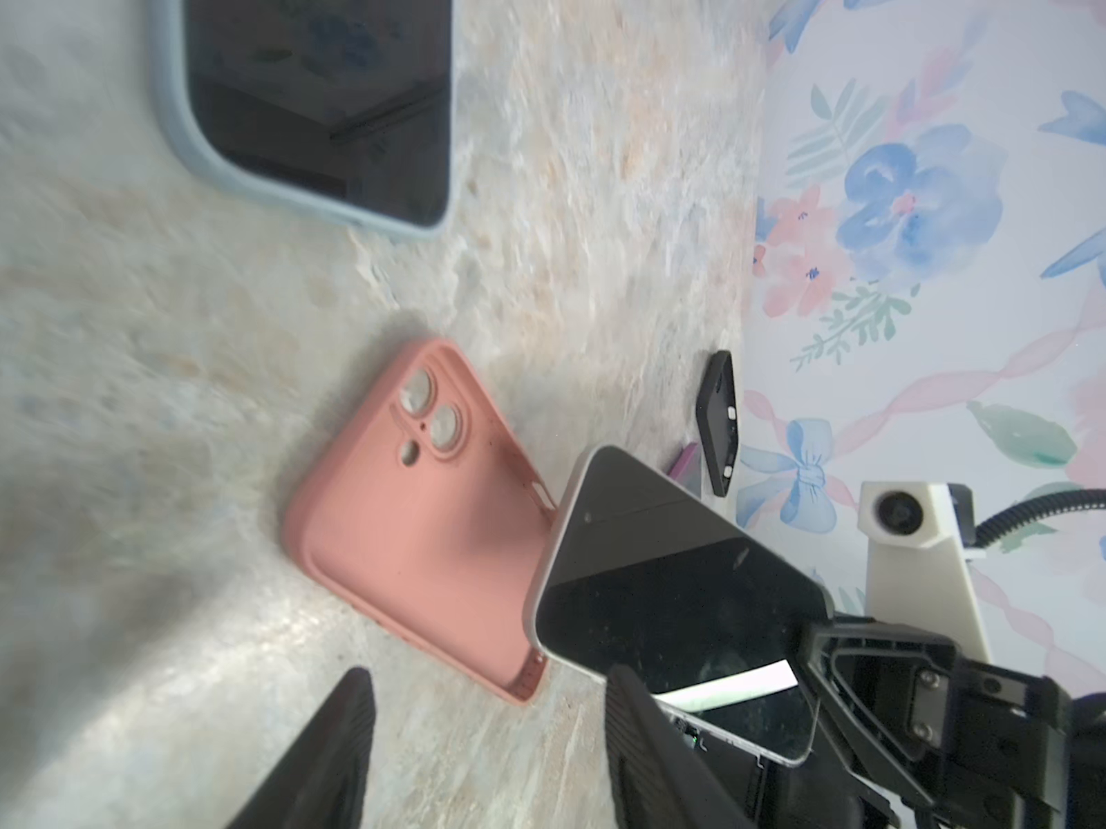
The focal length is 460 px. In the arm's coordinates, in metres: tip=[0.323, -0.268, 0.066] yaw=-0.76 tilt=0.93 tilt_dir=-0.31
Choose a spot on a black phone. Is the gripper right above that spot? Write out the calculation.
Black phone: at (663, 594)
Going straight down, the gripper lands at: (327, 606)
Gap right in the picture ≈ 0.095 m
Gap up in the picture ≈ -0.014 m (measured in the arm's xy plane; from this camera angle, the point appears above the landing spot)
Picture right, in the arm's axes = (cos(yaw), sin(yaw)) = (cos(-0.76), sin(-0.76)) = (0.725, -0.689)
Picture up, in the arm's axes = (-sin(yaw), cos(yaw)) = (0.689, 0.725)
Move = gap right × picture right + gap up × picture up = 0.095 × (0.725, -0.689) + (-0.014) × (0.689, 0.725) = (0.059, -0.076) m
New position = tip + move = (0.323, -0.268) + (0.059, -0.076) = (0.382, -0.344) m
Distance to move = √(0.059² + (-0.076)²) = 0.096 m
Lined up (within 0.02 m)? 0.096 ≥ 0.02, so no
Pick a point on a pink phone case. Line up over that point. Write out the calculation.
Pink phone case: at (424, 537)
Going straight down, the gripper lands at: (327, 606)
Gap right in the picture ≈ 0.036 m
Gap up in the picture ≈ 0.008 m
Picture right, in the arm's axes = (cos(yaw), sin(yaw)) = (cos(-0.76), sin(-0.76)) = (0.725, -0.689)
Picture up, in the arm's axes = (-sin(yaw), cos(yaw)) = (0.689, 0.725)
Move = gap right × picture right + gap up × picture up = 0.036 × (0.725, -0.689) + 0.008 × (0.689, 0.725) = (0.032, -0.019) m
New position = tip + move = (0.323, -0.268) + (0.032, -0.019) = (0.355, -0.287) m
Distance to move = √(0.032² + (-0.019)²) = 0.037 m
Already lined up (within 0.02 m)? 0.037 ≥ 0.02, so no
